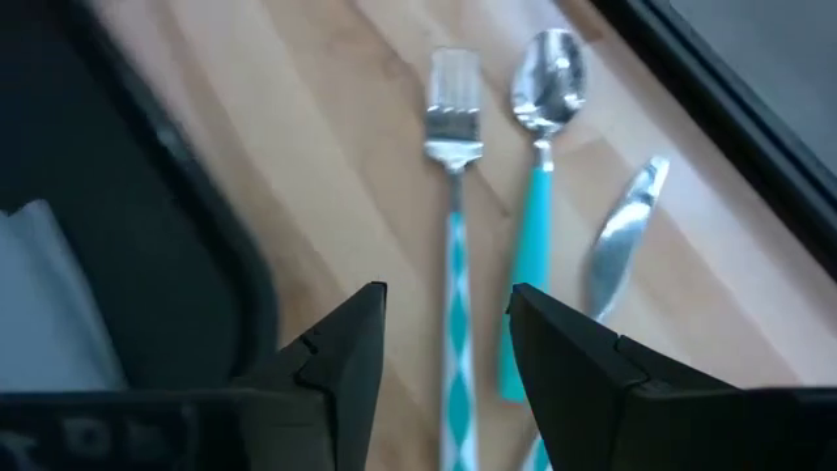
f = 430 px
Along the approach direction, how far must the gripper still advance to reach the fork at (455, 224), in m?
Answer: About 0.101 m.
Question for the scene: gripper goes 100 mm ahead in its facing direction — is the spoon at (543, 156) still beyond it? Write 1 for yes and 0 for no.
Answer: 1
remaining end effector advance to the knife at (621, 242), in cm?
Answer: About 10.7 cm.
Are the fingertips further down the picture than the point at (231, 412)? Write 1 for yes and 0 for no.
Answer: 0.
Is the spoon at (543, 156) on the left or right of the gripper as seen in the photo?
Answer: Right.
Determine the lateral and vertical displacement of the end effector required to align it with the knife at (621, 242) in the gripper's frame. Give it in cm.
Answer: 9.6 cm right, 2.5 cm down.
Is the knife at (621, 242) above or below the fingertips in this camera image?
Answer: Above.
